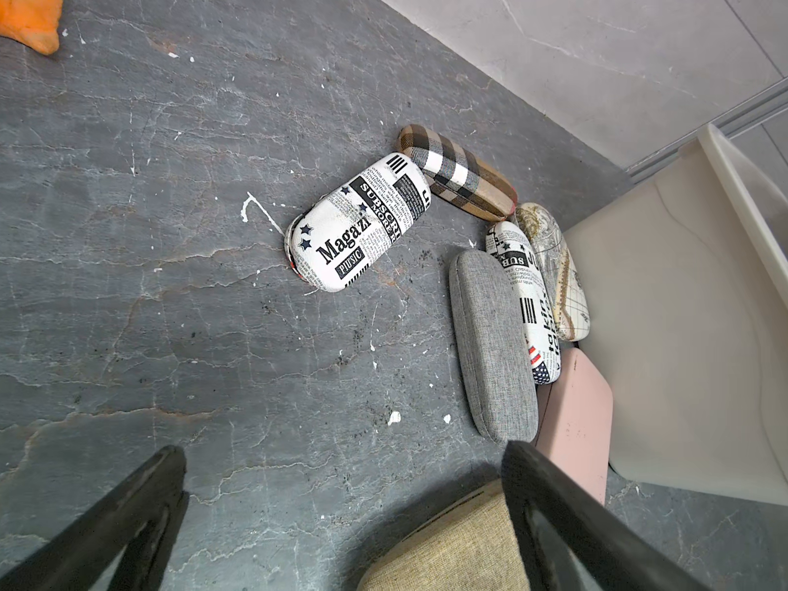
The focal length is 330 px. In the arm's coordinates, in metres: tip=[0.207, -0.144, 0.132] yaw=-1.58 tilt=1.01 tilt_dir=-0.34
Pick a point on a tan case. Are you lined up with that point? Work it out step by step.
Tan case: pixel (451, 552)
Where the gripper would land if it went straight down: (248, 463)
Offset right in the image ~ 0.120 m
Offset up in the image ~ -0.046 m
Image right, in the arm's axes = (cos(yaw), sin(yaw)) = (cos(-1.58), sin(-1.58)) = (-0.009, -1.000)
Image up, in the arm's axes = (-sin(yaw), cos(yaw)) = (1.000, -0.009)
Move = offset right * image right + offset up * image up = 0.120 * (-0.009, -1.000) + (-0.046) * (1.000, -0.009) = (-0.047, -0.120) m
New position = tip + move = (0.207, -0.144) + (-0.047, -0.120) = (0.160, -0.264) m
Distance to move = sqrt((-0.047)**2 + (-0.120)**2) = 0.129 m
Lined up (within 0.02 m)? 0.129 >= 0.02, so no
